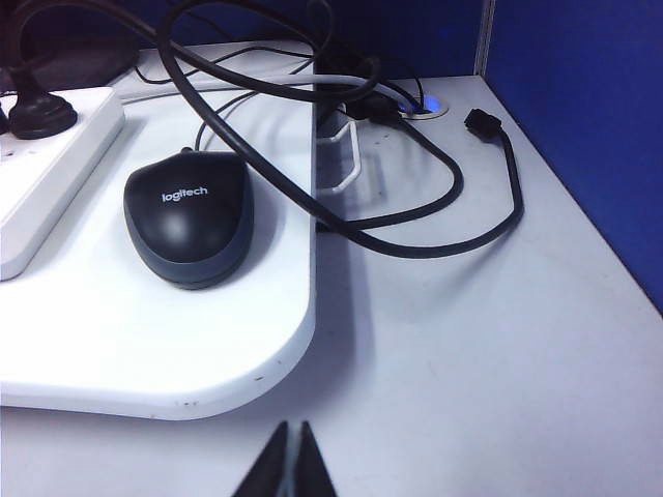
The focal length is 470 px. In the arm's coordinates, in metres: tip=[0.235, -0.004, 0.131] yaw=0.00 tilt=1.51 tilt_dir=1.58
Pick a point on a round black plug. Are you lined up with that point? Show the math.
Round black plug: at (39, 114)
Where the gripper would land, going straight down: below the image
Error right in the image ~ -0.175 m
Error up in the image ~ 0.216 m
Image right, in the arm's axes = (cos(yaw), sin(yaw)) = (cos(0.00), sin(0.00)) = (1.000, 0.000)
Image up, in the arm's axes = (-sin(yaw), cos(yaw)) = (0.000, 1.000)
Move = error right * image right + error up * image up = -0.175 * (1.000, 0.000) + 0.216 * (0.000, 1.000) = (-0.175, 0.216) m
New position = tip + move = (0.235, -0.004) + (-0.175, 0.216) = (0.060, 0.212) m
Length of the move = sqrt((-0.175)**2 + 0.216**2) = 0.278 m
Lined up (within 0.02 m)? 0.278 >= 0.02, so no
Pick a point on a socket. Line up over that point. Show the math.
Socket: at (47, 166)
Where the gripper would land, going straight down: below the image
Error right in the image ~ -0.153 m
Error up in the image ~ 0.174 m
Image right, in the arm's axes = (cos(yaw), sin(yaw)) = (cos(0.00), sin(0.00)) = (1.000, 0.000)
Image up, in the arm's axes = (-sin(yaw), cos(yaw)) = (0.000, 1.000)
Move = error right * image right + error up * image up = -0.153 * (1.000, 0.000) + 0.174 * (0.000, 1.000) = (-0.153, 0.174) m
New position = tip + move = (0.235, -0.004) + (-0.153, 0.174) = (0.082, 0.170) m
Length of the move = sqrt((-0.153)**2 + 0.174**2) = 0.232 m
Lined up before moving (within 0.02 m)? 0.232 >= 0.02, so no
